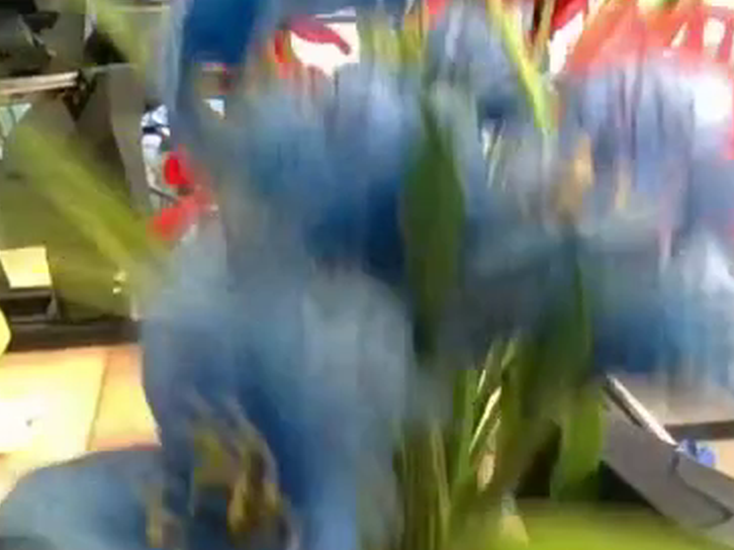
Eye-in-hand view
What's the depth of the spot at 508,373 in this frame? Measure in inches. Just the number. 2.9
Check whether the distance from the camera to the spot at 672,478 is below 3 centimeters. no
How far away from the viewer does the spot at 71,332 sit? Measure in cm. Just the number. 52.3
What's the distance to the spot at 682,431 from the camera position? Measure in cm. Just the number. 174.7
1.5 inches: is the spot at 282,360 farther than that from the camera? yes
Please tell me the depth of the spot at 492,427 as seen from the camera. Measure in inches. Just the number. 2.9
